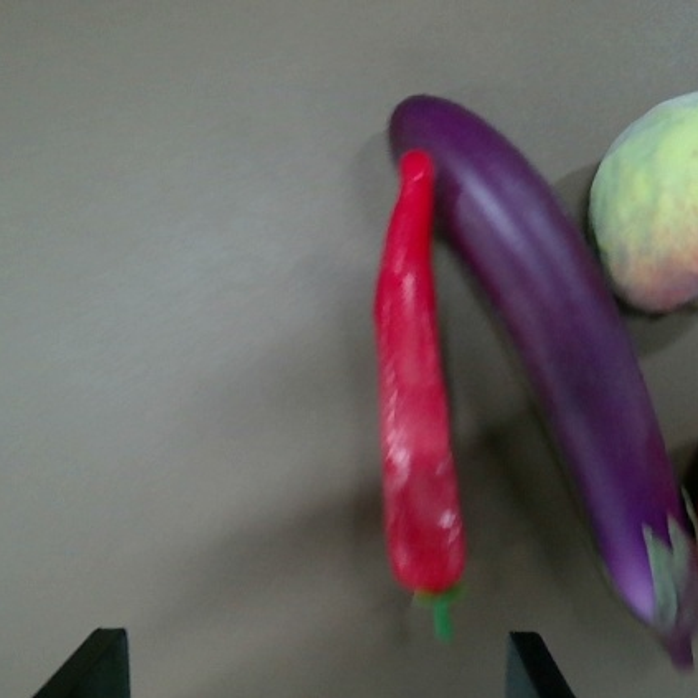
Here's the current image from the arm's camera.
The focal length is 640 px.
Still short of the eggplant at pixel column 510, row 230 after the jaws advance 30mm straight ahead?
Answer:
yes
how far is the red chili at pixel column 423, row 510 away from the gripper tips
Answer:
around 92mm
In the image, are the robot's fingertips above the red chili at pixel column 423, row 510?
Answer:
no
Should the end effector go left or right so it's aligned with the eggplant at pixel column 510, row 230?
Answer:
right
